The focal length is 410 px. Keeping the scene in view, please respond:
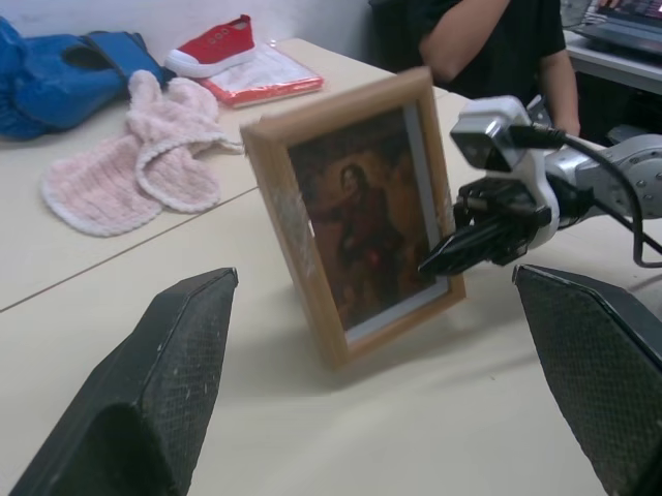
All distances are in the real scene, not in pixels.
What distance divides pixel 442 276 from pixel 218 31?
1.875ft

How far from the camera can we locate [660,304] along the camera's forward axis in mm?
339

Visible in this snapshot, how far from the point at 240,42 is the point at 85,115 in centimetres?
26.4

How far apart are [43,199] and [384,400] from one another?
37.1 centimetres

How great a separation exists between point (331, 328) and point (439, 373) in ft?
0.275

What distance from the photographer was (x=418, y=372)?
27.7cm

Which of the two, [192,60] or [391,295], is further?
[192,60]

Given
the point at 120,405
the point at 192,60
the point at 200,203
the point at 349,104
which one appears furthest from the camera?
the point at 192,60

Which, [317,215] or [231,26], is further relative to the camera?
[231,26]

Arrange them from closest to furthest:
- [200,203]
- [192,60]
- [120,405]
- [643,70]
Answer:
1. [120,405]
2. [200,203]
3. [192,60]
4. [643,70]

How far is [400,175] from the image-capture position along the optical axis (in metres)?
0.246

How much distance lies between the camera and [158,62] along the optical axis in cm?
63.4

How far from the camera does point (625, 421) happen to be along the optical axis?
0.215ft

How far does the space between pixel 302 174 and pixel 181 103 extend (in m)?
0.342

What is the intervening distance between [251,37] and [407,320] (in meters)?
0.564

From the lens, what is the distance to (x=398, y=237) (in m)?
0.259

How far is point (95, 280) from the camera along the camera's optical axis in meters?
0.327

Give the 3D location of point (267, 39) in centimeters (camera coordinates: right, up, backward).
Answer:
(-11.6, 38.5, -74.2)

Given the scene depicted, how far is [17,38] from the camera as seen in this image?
477 mm

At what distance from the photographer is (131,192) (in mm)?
402

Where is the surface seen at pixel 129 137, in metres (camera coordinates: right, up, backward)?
(-0.220, 0.123, -0.443)

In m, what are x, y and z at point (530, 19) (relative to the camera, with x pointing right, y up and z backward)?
(0.421, 0.490, -0.852)

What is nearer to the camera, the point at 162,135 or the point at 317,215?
the point at 317,215
